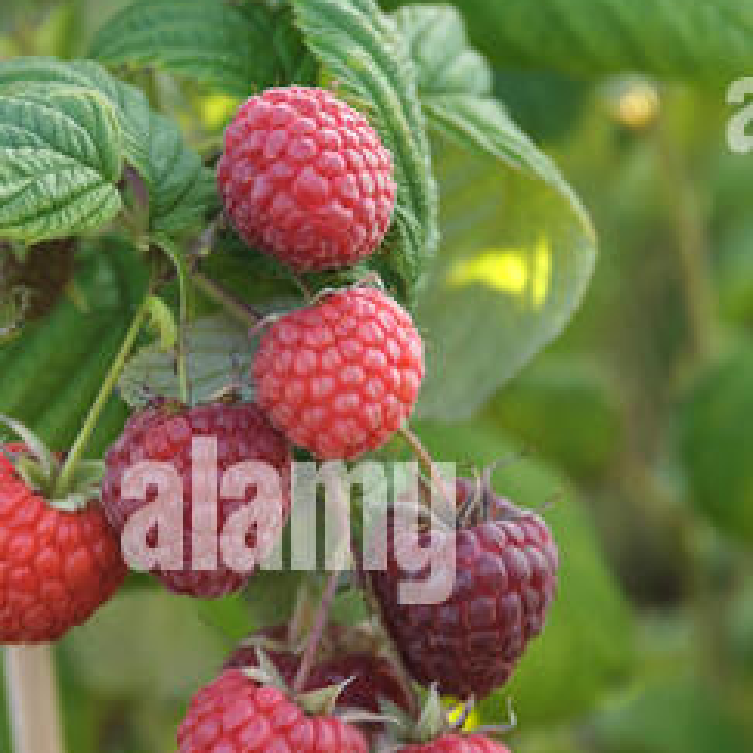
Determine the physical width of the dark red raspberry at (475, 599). 0.8 inches
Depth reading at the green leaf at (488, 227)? 12.8 inches
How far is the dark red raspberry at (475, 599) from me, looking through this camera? 10.7 inches
